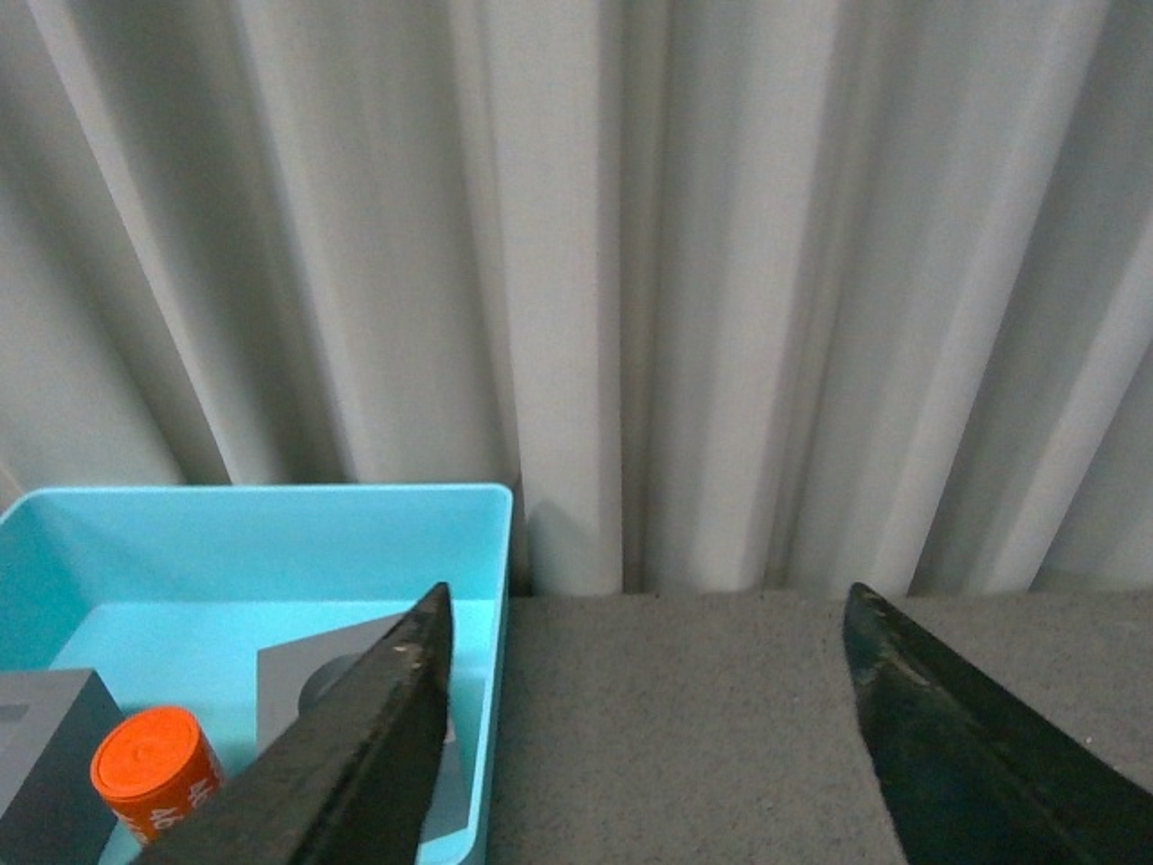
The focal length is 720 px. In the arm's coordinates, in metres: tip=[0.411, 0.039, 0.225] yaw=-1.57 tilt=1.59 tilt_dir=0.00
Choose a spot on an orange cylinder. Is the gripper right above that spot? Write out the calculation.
Orange cylinder: pixel (154, 766)
Spot straight below the gripper: below the picture
Offset right in the picture: about -0.209 m
Offset up in the picture: about 0.131 m
Picture right, in the arm's axes = (cos(yaw), sin(yaw)) = (cos(-1.57), sin(-1.57)) = (0.001, -1.000)
Picture up, in the arm's axes = (-sin(yaw), cos(yaw)) = (1.000, 0.001)
Move = offset right * picture right + offset up * picture up = -0.209 * (0.001, -1.000) + 0.131 * (1.000, 0.001) = (0.131, 0.209) m
New position = tip + move = (0.411, 0.039) + (0.131, 0.209) = (0.542, 0.248) m
Distance to move = sqrt(0.131^2 + 0.209^2) = 0.247 m
Lined up (within 0.02 m)? 0.247 >= 0.02, so no
